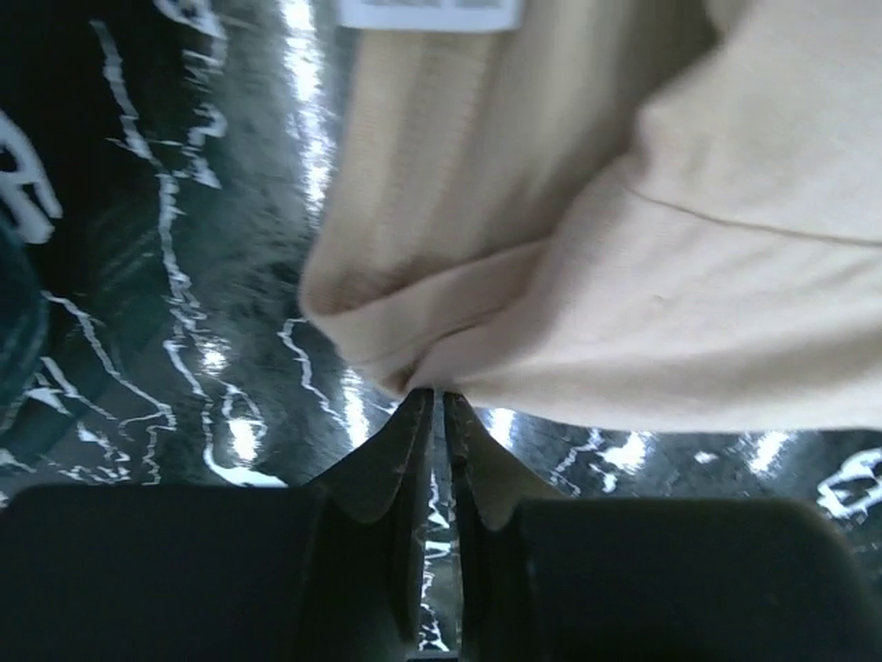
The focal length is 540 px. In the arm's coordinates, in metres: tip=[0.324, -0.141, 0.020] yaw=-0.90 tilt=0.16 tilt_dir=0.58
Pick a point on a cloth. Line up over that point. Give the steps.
Cloth: pixel (604, 213)
Where the gripper would land: (436, 403)
Offset right in the picture ≈ 0.033 m
Offset up in the picture ≈ 0.062 m
Picture right, in the arm's axes = (cos(yaw), sin(yaw)) = (cos(-0.90), sin(-0.90)) = (0.622, -0.783)
Picture up, in the arm's axes = (-sin(yaw), cos(yaw)) = (0.783, 0.622)
Move = offset right · picture right + offset up · picture up = 0.033 · (0.622, -0.783) + 0.062 · (0.783, 0.622) = (0.069, 0.013) m
Goal = tip + move = (0.324, -0.141) + (0.069, 0.013) = (0.393, -0.128) m
Distance to move = √(0.069² + 0.013²) = 0.070 m
Already lined up (within 0.02 m)? 0.070 ≥ 0.02, so no
